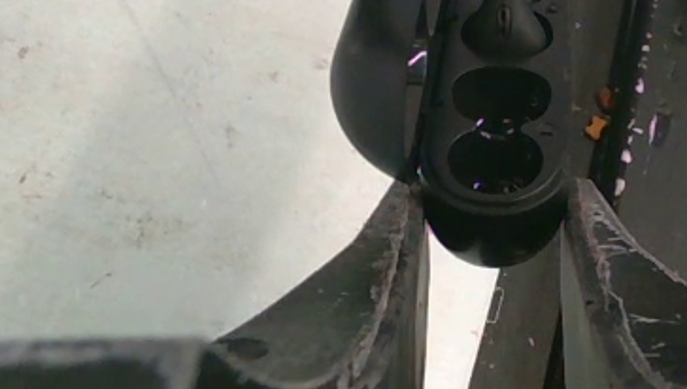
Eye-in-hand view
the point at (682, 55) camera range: 0.313 m
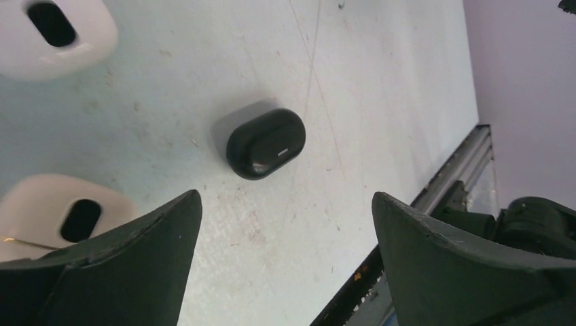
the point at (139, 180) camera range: 0.163 m
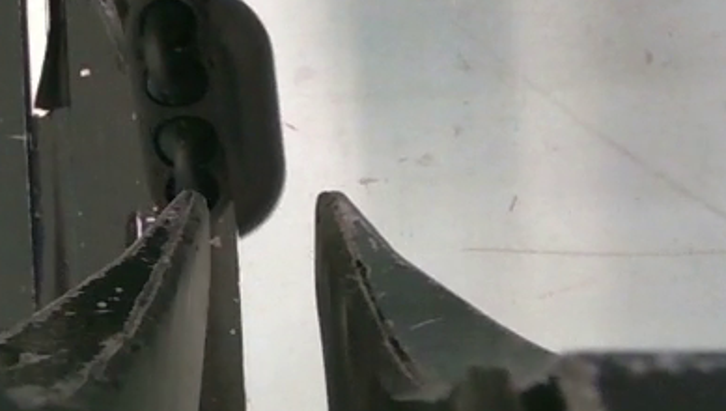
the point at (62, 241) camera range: 0.352 m
